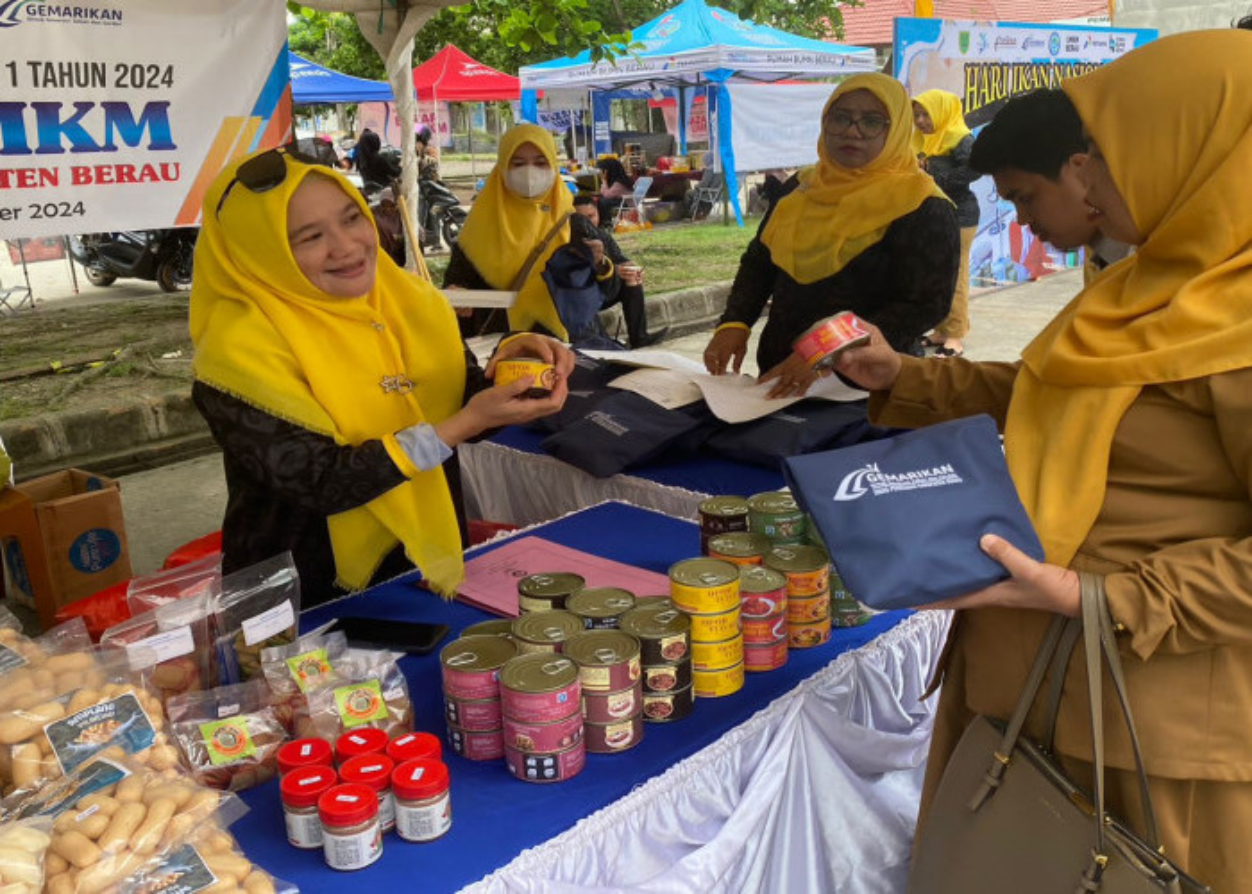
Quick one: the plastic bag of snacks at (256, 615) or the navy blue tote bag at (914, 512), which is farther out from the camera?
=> The plastic bag of snacks
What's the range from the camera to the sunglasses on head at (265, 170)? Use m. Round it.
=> Approx. 1.98 meters
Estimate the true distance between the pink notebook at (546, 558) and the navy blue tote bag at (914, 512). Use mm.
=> Approx. 800 millimeters
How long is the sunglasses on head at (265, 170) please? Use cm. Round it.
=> Approx. 14 centimeters
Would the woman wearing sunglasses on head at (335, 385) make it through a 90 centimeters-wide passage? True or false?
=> True
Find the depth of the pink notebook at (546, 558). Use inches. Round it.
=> Approx. 87 inches
